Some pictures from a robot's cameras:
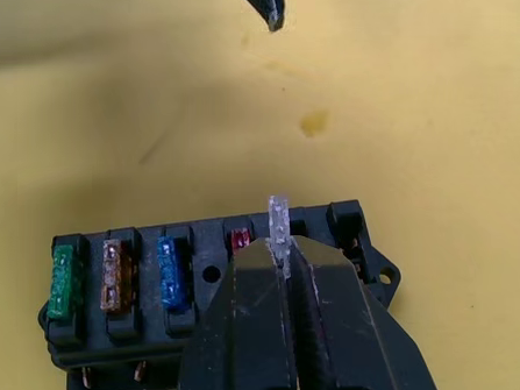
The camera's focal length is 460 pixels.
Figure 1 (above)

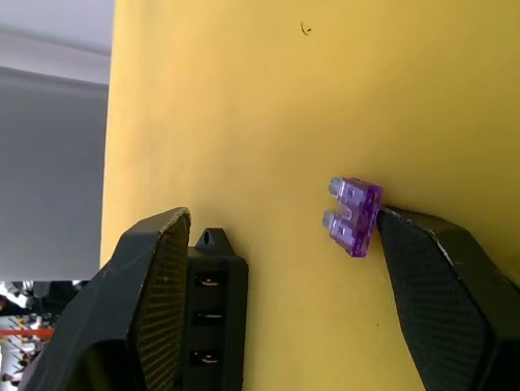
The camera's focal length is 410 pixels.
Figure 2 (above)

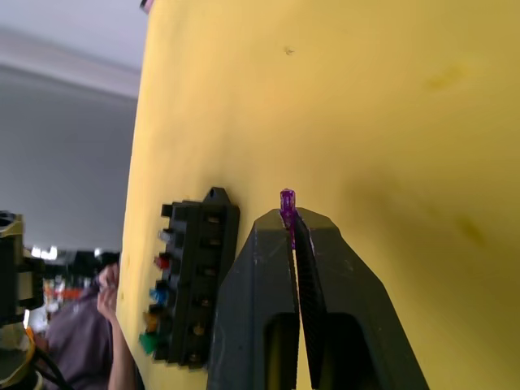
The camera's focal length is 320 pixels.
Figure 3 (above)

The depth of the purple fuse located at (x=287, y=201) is 100 mm.
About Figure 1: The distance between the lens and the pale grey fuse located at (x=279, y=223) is 103 mm.
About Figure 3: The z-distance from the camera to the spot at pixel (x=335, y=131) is 117 mm.
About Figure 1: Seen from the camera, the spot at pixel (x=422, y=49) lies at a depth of 196 mm.
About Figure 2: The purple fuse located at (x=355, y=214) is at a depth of 95 mm.
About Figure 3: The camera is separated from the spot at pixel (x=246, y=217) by 172 mm.
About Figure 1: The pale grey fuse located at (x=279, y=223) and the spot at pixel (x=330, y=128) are 84 mm apart.
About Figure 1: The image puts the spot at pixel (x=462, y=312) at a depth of 140 mm.
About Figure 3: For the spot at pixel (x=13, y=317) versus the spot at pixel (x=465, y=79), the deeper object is the spot at pixel (x=13, y=317).
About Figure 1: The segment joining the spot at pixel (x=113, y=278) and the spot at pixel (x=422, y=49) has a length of 158 mm.
